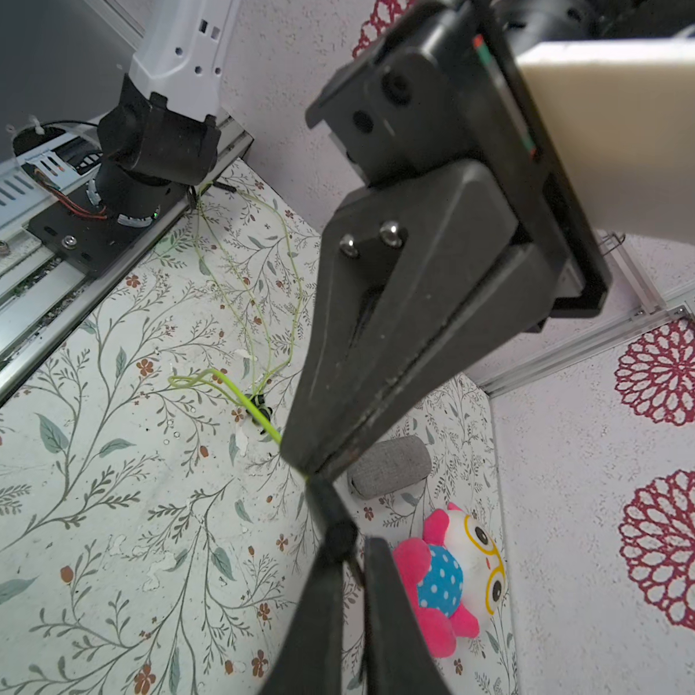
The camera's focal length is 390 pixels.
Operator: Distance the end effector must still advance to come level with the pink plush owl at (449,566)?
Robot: 24.5 centimetres.
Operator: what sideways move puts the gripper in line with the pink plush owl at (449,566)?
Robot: Right: 11.2 centimetres.
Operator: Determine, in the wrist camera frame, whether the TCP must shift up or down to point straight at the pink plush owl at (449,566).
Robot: Down.
